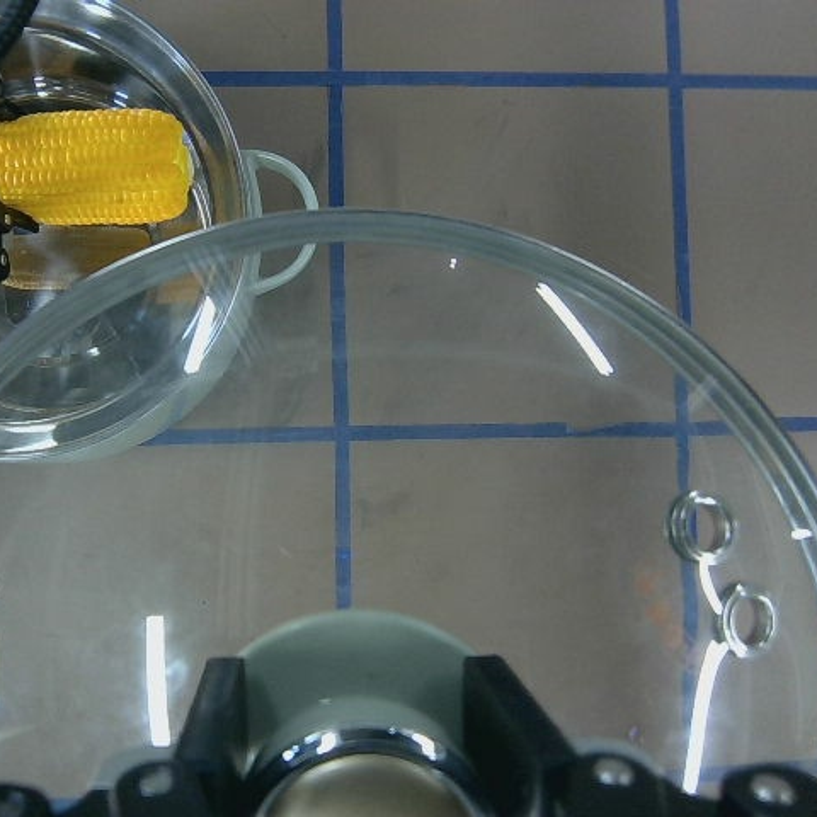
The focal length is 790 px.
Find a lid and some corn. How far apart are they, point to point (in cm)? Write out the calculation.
Lid: pixel (497, 451), depth ≈ 51.4 cm
Corn: pixel (65, 165), depth ≈ 37.6 cm
Offset across the image ≈ 28.2 cm
Depth offset = 51.4 − 37.6 = 13.8 cm
Total distance = √(offset across the image² + depth offset²) = √(28.2² + 13.8²) = 31.4 cm
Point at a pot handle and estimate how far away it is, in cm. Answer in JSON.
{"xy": [259, 160], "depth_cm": 43.0}
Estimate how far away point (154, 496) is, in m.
0.502
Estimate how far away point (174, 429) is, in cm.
51.1
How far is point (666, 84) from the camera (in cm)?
53.8
